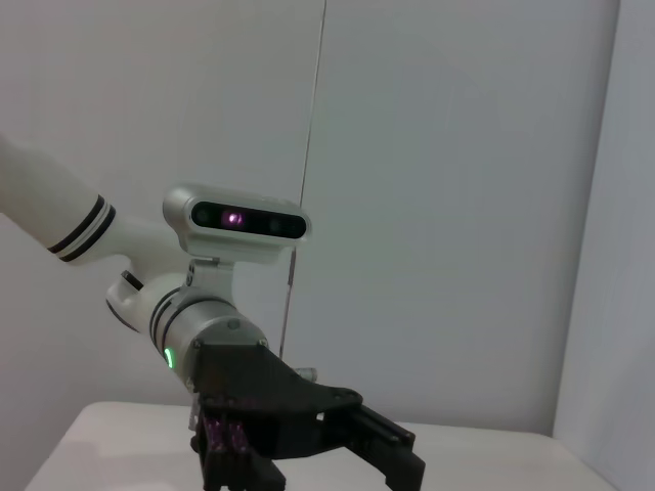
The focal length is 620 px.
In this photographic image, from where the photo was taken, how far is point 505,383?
83.0 cm

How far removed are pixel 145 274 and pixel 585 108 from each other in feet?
1.98

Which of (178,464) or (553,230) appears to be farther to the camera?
(553,230)

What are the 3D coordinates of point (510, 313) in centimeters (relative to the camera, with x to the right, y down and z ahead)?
(23.1, 8.6, 81.7)

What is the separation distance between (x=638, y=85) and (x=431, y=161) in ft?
0.84

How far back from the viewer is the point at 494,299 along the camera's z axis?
81.0 cm

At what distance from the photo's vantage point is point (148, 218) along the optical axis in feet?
2.33

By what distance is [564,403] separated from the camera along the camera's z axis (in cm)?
82.3

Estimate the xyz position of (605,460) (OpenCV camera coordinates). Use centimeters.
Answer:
(32.2, 25.3, 74.4)

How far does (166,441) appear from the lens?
658mm

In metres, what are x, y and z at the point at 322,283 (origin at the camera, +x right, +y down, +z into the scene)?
(-0.014, 0.044, 0.761)

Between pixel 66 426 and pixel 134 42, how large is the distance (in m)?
0.45

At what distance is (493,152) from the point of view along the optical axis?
77.9cm

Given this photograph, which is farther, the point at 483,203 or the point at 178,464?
the point at 483,203

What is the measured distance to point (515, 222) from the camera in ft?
2.62

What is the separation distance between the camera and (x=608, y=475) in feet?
2.41

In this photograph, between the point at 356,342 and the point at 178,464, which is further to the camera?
the point at 356,342

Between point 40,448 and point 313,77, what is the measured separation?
0.54 metres

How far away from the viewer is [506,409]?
2.743ft

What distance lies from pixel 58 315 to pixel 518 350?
573 millimetres

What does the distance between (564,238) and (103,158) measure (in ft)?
1.89
